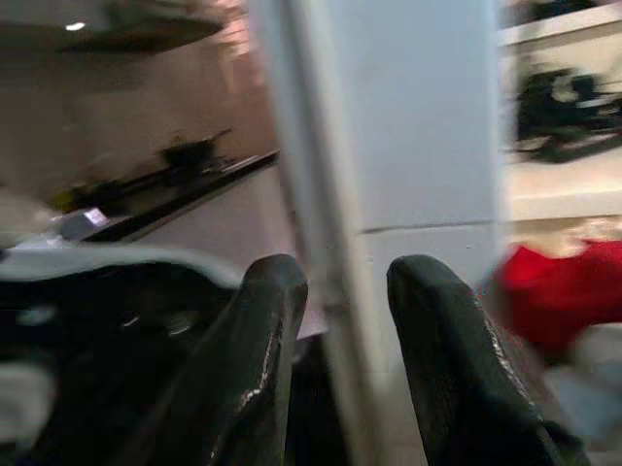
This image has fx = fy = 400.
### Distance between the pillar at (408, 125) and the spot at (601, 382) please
22.3 centimetres

